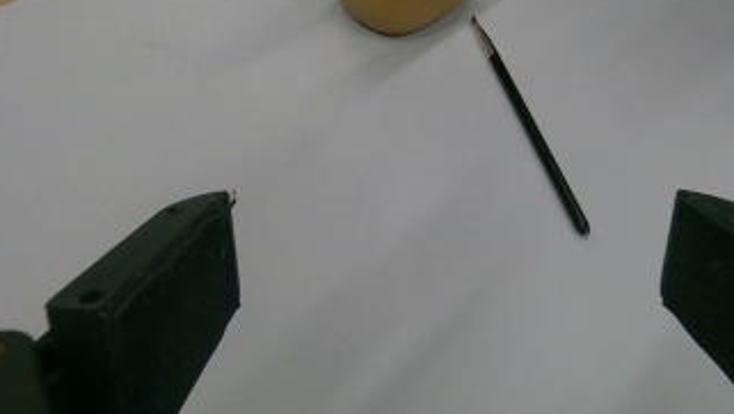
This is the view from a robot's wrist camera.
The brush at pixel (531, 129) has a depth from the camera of 9 inches.
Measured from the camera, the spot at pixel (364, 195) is 9 inches away.
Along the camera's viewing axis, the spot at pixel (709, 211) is 3 inches out.
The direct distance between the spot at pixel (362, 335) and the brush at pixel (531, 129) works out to 5 inches.
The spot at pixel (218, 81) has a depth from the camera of 11 inches.
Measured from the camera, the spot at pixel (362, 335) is 8 inches away.
